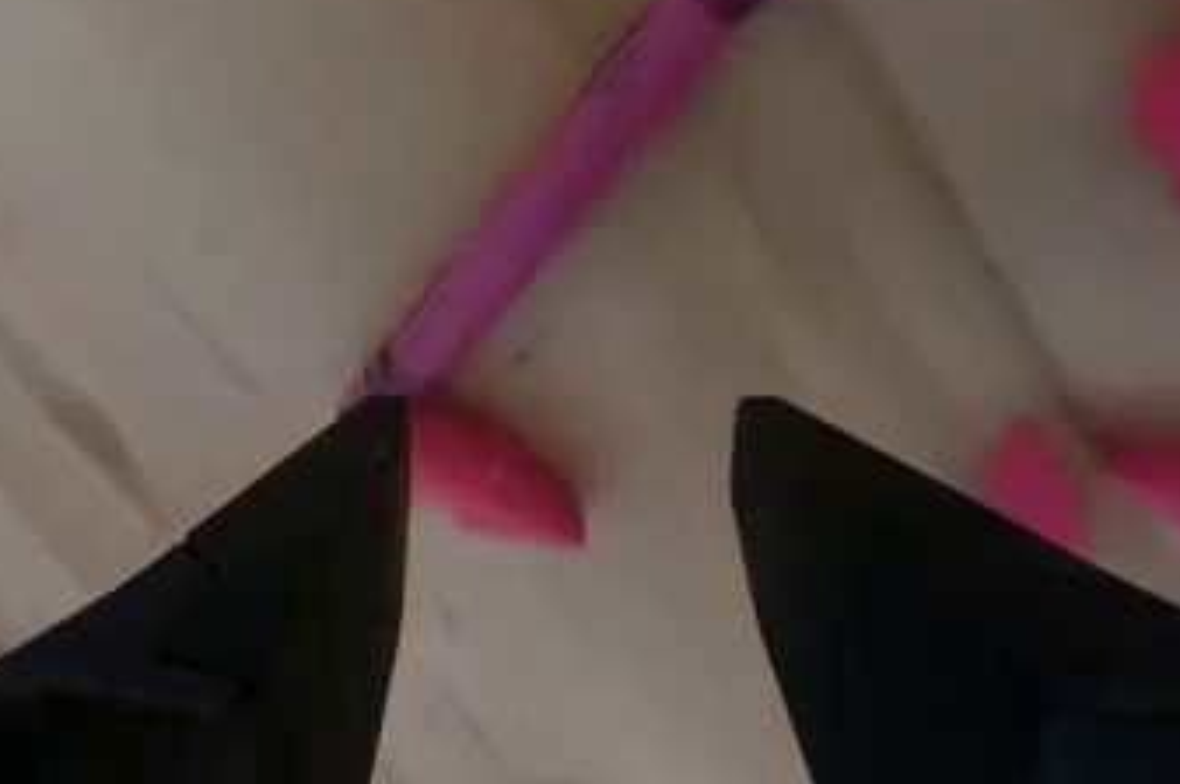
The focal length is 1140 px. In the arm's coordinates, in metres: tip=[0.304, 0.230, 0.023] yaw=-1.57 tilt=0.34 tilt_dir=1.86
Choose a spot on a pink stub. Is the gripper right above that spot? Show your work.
Pink stub: pixel (498, 481)
Spot straight below the gripper: (643, 334)
Gap right in the image ~ -0.015 m
Gap up in the image ~ -0.018 m
Image right, in the arm's axes = (cos(yaw), sin(yaw)) = (cos(-1.57), sin(-1.57)) = (0.001, -1.000)
Image up, in the arm's axes = (-sin(yaw), cos(yaw)) = (1.000, 0.001)
Move = gap right * image right + gap up * image up = -0.015 * (0.001, -1.000) + (-0.018) * (1.000, 0.001) = (-0.018, 0.015) m
New position = tip + move = (0.304, 0.230) + (-0.018, 0.015) = (0.286, 0.245) m
Distance to move = sqrt((-0.018)**2 + 0.015**2) = 0.023 m
Lined up (within 0.02 m)? 0.023 >= 0.02, so no
